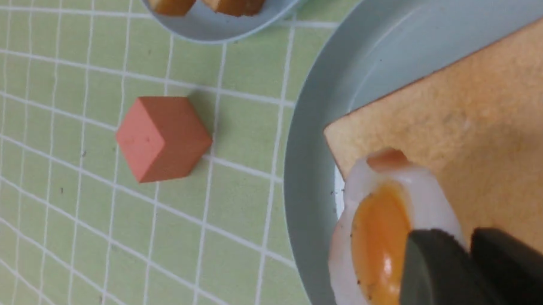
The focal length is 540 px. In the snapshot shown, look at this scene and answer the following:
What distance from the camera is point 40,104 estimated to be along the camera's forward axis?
18.26 inches

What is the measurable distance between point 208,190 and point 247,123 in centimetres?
5.1

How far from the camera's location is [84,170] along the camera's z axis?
41.8cm

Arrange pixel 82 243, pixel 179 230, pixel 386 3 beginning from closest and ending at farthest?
pixel 386 3 → pixel 179 230 → pixel 82 243

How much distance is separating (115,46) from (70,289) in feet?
0.665

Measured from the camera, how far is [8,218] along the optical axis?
0.514m

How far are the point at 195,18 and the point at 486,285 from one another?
0.247 m

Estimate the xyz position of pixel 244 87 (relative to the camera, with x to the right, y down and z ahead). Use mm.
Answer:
(-15, -36, 299)

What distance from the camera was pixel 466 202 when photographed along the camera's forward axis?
177mm

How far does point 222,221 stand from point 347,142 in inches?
4.67

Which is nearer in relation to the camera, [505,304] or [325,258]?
[505,304]

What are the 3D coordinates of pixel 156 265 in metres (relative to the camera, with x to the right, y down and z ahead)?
(-0.076, 0.075, 0.359)

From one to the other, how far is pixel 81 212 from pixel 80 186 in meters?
0.020

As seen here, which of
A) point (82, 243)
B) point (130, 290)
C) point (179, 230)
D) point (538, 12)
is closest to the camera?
point (538, 12)

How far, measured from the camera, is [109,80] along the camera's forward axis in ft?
1.280

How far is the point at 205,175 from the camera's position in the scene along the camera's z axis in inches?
12.74

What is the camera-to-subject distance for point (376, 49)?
23.8cm

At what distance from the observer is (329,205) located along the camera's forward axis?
25.4cm

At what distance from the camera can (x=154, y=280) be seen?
0.361 metres

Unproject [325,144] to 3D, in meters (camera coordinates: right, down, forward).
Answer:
(0.025, -0.004, 0.254)

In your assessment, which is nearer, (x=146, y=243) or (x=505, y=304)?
(x=505, y=304)

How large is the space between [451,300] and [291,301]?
201 millimetres
